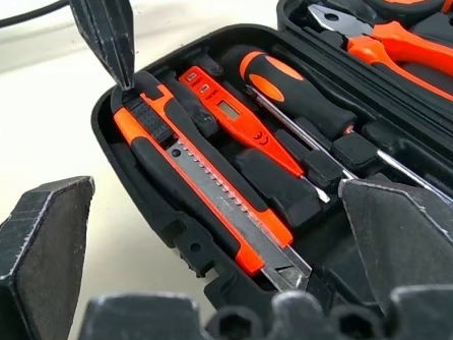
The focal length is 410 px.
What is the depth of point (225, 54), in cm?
27.4
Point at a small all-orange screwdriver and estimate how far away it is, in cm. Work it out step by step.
Position in the image: (227, 108)
Endpoints: (247, 145), (266, 127)
Size in the image = sqrt((266 - 247)^2 + (145 - 127)^2) = 26 px
True size ≈ 1.5 cm
Distance from the camera = focal length * true size / size in the image = 410 * 1.5 / 26 = 23.7 cm
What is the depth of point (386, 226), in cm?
8.1
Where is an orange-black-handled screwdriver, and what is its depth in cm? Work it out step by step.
Position in the image: (282, 83)
Endpoints: (277, 106), (300, 73)
Size in the image = sqrt((300 - 277)^2 + (106 - 73)^2) = 40 px
True size ≈ 2.4 cm
Distance from the camera = focal length * true size / size in the image = 410 * 2.4 / 40 = 24.6 cm
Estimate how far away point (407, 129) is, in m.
0.211
